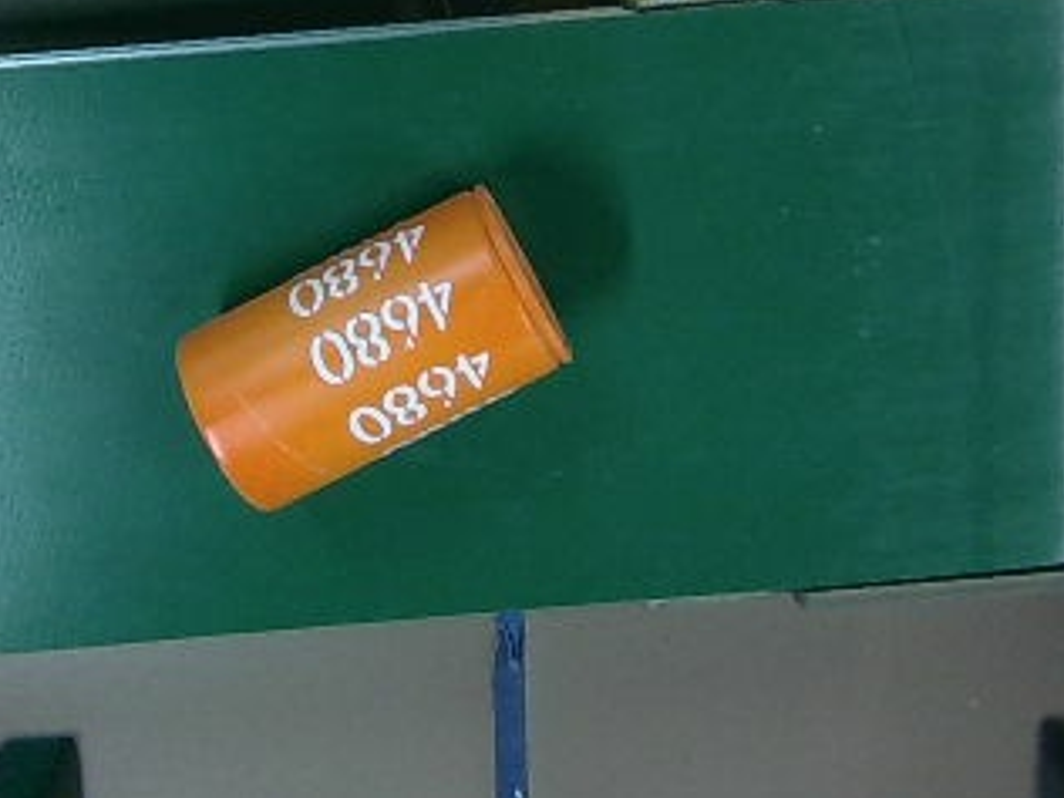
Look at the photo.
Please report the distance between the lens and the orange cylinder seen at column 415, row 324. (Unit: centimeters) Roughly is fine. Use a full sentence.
The orange cylinder seen at column 415, row 324 sits 35cm from the camera.
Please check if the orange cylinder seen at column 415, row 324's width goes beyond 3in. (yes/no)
No
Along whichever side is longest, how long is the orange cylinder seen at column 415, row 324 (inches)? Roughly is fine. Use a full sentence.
In the real world, the longest dimension of the orange cylinder seen at column 415, row 324 is about 3in.
